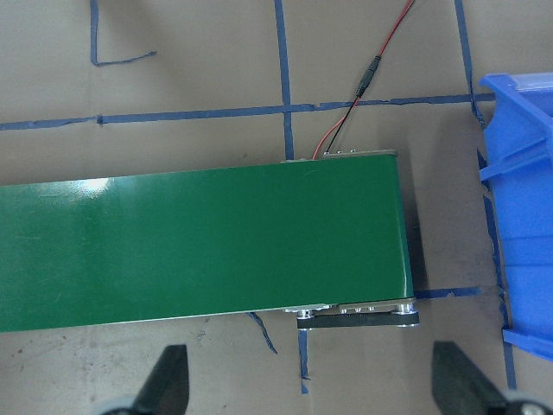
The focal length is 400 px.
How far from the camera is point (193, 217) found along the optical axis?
417 millimetres

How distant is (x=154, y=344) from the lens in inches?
18.41

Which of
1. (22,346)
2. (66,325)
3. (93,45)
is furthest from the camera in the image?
(93,45)

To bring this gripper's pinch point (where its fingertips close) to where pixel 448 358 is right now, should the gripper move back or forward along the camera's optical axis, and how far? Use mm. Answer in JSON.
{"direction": "back", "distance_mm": 28}

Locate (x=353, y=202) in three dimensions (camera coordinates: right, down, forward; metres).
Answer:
(0.079, -0.005, 0.418)

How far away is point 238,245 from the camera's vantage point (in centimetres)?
41.3

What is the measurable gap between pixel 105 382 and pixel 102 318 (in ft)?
0.367

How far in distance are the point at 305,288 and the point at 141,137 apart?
0.913 feet

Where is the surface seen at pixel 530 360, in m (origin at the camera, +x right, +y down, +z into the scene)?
(0.294, 0.178, 0.465)

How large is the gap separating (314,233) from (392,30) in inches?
11.77

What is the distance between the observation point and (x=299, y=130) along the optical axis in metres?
0.503

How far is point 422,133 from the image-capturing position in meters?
0.502

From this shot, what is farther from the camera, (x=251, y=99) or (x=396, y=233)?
(x=251, y=99)

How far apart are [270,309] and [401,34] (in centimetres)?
38.5

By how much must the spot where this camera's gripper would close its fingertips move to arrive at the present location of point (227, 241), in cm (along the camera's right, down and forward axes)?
(-6.4, -2.3, 25.3)

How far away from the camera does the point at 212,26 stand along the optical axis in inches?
20.56

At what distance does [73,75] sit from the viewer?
20.18 inches

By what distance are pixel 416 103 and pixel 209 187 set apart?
28.4 centimetres

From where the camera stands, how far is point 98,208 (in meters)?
0.418

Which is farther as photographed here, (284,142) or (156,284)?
(284,142)

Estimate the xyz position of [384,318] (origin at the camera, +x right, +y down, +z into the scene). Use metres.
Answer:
(0.107, 0.112, 0.404)

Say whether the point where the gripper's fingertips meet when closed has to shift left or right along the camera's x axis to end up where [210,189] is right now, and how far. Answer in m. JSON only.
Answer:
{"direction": "left", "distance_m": 0.083}

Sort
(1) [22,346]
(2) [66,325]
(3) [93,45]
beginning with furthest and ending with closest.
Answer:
(3) [93,45]
(1) [22,346]
(2) [66,325]

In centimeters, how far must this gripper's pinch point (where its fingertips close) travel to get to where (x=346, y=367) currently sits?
33.6

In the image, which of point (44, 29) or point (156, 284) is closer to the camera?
point (156, 284)

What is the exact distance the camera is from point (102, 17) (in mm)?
524

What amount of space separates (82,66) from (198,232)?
0.285 m
